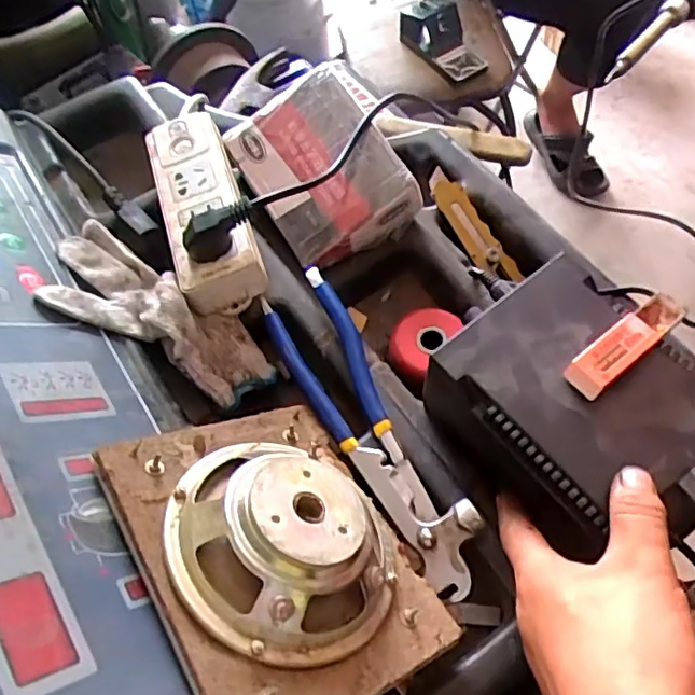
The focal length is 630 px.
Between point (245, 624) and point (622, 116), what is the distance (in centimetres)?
177.6

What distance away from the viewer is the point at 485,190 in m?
0.547

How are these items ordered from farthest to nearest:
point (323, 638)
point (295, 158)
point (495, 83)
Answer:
point (495, 83) → point (295, 158) → point (323, 638)

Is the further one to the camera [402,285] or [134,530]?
[402,285]

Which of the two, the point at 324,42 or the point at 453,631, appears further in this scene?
the point at 324,42

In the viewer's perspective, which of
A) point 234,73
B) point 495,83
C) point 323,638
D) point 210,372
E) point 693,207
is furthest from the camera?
point 693,207

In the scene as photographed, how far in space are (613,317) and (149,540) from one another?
0.929ft

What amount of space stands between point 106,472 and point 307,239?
0.238m

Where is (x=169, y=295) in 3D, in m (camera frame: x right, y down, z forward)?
(-0.117, -0.034, 0.417)

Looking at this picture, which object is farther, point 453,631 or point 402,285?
point 402,285

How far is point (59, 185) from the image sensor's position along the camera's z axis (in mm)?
529

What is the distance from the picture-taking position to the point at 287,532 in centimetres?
29.3

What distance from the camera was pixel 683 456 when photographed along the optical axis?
32.7cm

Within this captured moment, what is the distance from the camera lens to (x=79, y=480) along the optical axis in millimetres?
319

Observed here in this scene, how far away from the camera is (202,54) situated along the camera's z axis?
86.1 centimetres

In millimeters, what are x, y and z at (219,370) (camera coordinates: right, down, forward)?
(-86, 15, 423)

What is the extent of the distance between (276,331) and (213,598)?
0.197 meters

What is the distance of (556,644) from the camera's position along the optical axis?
0.872 feet

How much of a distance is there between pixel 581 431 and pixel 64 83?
113.1cm

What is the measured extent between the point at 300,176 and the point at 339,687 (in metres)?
0.355

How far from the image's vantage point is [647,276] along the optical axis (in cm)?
144.4

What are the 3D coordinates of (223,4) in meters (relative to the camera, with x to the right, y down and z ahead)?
(-0.175, -0.484, 0.896)

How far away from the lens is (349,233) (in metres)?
0.479
